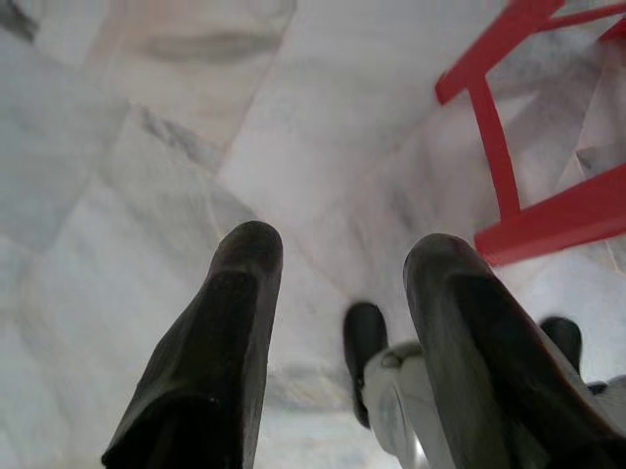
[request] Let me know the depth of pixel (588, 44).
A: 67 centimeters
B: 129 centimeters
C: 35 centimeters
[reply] A: 67 centimeters
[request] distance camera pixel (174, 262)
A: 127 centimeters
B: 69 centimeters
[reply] B: 69 centimeters
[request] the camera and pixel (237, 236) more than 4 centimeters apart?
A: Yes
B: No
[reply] A: Yes
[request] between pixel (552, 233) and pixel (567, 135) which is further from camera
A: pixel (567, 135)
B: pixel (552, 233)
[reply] A: pixel (567, 135)
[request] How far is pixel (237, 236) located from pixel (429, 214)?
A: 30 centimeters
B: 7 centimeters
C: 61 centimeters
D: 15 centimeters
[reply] C: 61 centimeters
